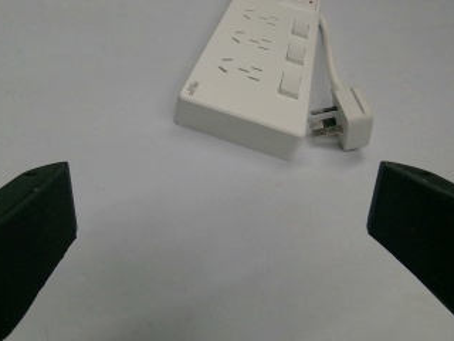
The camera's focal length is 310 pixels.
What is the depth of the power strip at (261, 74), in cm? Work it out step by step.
Physical size ≈ 8.7 cm
Edge pixels: (195, 66), (311, 80)
Size in pixels = √((311 − 195)² + (80 − 66)²) = 117 px
Depth = focal length × physical size ÷ size in pixels = 310 × 8.7 ÷ 117 = 23.1 cm
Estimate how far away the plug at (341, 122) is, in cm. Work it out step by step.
Physical size ≈ 3.9 cm
Edge pixels: (341, 88), (341, 144)
Size in pixels = 144 − 88 = 56 px
Depth = focal length × physical size ÷ size in pixels = 310 × 3.9 ÷ 56 = 21.6 cm
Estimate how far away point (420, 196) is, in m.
0.077
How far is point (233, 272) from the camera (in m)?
0.160
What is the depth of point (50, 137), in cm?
19.5
